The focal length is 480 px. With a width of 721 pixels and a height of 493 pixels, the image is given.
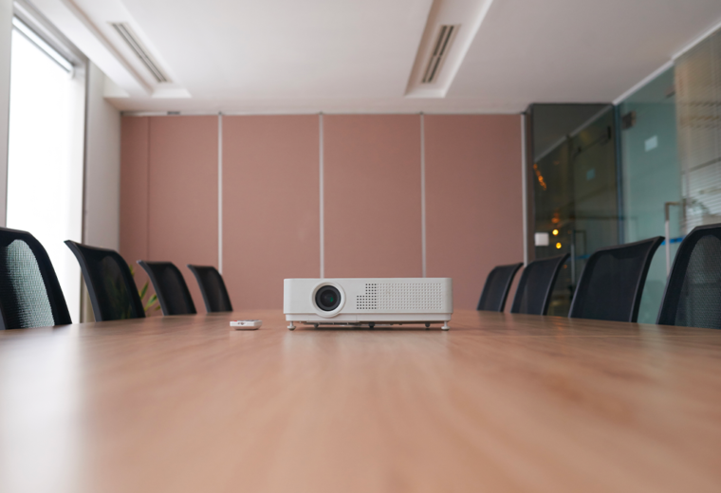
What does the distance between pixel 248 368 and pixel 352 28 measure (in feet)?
13.2

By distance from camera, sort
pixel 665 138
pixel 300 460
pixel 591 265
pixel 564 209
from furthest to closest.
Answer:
pixel 564 209 → pixel 665 138 → pixel 591 265 → pixel 300 460

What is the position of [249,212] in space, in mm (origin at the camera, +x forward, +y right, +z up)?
(5754, -1346, 407)

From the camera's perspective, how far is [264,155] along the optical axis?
5.81 m

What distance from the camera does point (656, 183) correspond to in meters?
4.80

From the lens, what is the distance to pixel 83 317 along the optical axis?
16.6ft

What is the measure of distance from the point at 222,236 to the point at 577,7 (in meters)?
4.28

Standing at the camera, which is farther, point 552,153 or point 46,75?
point 552,153

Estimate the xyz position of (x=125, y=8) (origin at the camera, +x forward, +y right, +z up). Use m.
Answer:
(3.77, -1.86, 1.89)

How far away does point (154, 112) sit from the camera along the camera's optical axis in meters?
5.89

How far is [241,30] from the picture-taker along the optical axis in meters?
4.03

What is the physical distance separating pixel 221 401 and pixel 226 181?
18.9 feet

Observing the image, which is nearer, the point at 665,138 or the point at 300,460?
the point at 300,460

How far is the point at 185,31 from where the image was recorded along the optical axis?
4.07m

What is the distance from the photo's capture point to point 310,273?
18.8 feet

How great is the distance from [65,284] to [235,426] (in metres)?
5.59

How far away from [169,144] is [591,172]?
199 inches

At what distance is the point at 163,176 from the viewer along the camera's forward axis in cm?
580

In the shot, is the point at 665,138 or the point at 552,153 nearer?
the point at 665,138

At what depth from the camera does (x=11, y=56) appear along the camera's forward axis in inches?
156

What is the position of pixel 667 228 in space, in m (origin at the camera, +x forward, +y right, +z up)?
(4.55, 2.93, 0.18)

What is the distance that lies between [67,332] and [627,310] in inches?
75.0

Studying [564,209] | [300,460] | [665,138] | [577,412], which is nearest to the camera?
[300,460]
